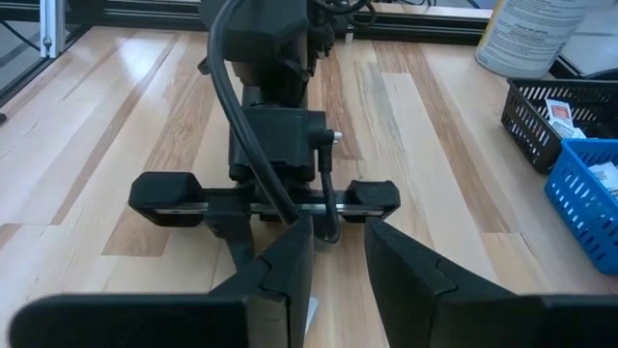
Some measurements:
How far back from the lens is the small blue plastic bin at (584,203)?
The z-distance from the camera to the small blue plastic bin is 25.6cm.
How far is the small blue plastic bin displaced sideways from the gripper fingers?
Relative to the jaws, the side-to-side position of the small blue plastic bin is 21.7cm to the right.
